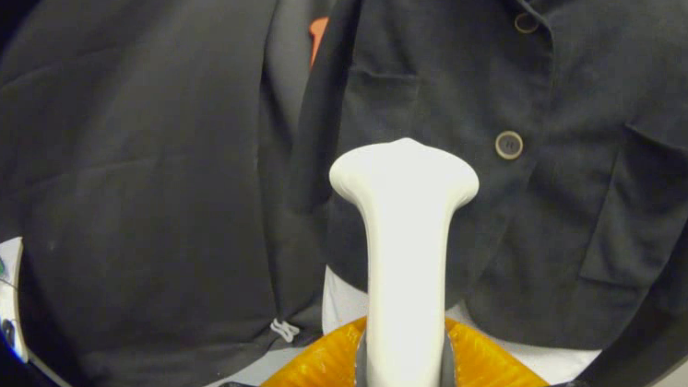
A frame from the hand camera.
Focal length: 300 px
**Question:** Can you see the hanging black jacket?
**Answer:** yes

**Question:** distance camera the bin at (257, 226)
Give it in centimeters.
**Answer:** I don't see any bin in this image.

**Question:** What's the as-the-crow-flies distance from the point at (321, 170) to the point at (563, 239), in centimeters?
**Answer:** 25 centimetres

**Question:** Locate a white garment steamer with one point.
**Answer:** (405, 252)

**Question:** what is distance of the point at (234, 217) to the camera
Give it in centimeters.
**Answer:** 80 centimetres

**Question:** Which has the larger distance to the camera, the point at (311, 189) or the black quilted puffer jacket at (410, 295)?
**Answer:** This image doesn't seem to have a black quilted puffer jacket in it.

